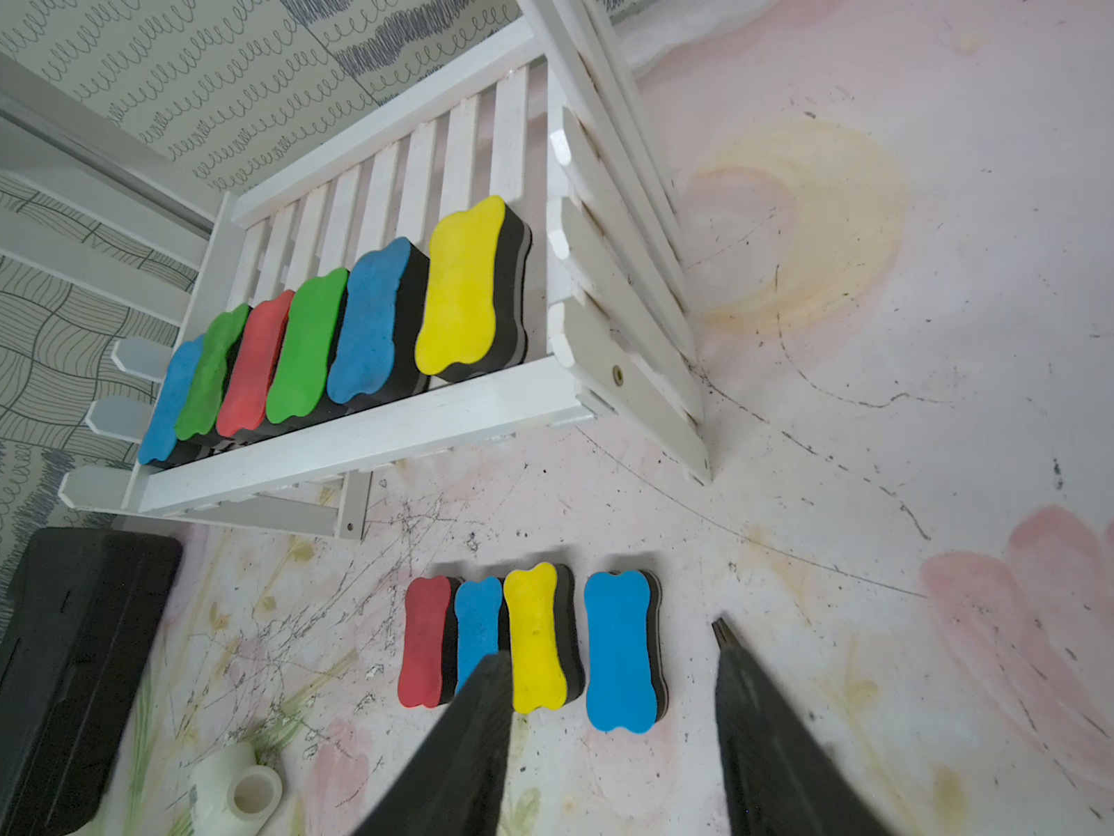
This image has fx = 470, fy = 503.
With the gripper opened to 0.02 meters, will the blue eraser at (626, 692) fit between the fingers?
nope
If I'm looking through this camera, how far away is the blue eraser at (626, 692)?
0.234 meters
